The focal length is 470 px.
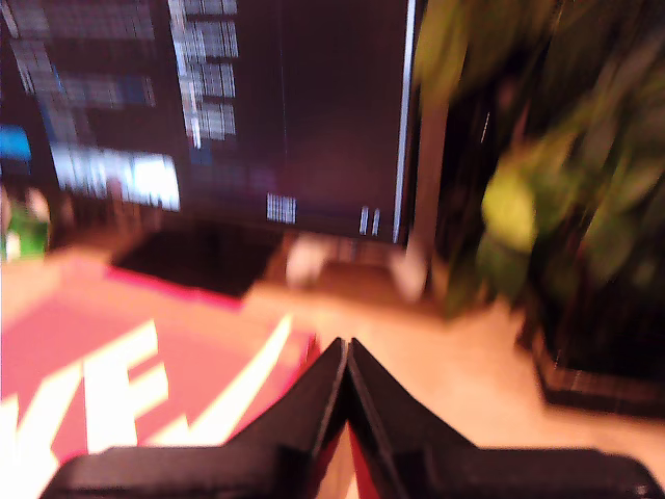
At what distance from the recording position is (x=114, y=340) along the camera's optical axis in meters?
0.33

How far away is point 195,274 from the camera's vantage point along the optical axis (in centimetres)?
57.4

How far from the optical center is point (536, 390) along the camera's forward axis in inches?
16.61

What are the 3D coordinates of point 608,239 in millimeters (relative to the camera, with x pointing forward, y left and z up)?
(302, -171, 6)

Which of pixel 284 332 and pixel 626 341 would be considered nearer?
pixel 284 332

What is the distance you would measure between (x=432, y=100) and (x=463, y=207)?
13.1cm

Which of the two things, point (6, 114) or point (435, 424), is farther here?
point (6, 114)

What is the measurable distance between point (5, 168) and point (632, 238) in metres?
0.59

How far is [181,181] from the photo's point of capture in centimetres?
44.0

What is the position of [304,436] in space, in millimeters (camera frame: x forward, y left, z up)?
(81, 6, -32)

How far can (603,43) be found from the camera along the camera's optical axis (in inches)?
13.82

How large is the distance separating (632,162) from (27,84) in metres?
0.51

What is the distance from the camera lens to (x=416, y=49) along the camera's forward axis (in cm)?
32.4

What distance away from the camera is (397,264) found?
52.7cm

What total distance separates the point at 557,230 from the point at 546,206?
0.080ft

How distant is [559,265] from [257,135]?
0.875ft

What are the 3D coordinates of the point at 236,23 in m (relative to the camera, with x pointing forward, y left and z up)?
(0.353, 0.076, 0.168)

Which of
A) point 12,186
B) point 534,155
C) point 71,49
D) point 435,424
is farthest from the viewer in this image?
point 12,186

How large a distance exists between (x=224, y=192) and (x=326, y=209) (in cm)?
9.9

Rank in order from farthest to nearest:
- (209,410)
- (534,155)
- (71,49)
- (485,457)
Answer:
(71,49), (534,155), (209,410), (485,457)

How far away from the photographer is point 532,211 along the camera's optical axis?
0.34 m

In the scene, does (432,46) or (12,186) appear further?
(12,186)

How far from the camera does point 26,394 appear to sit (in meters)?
0.29
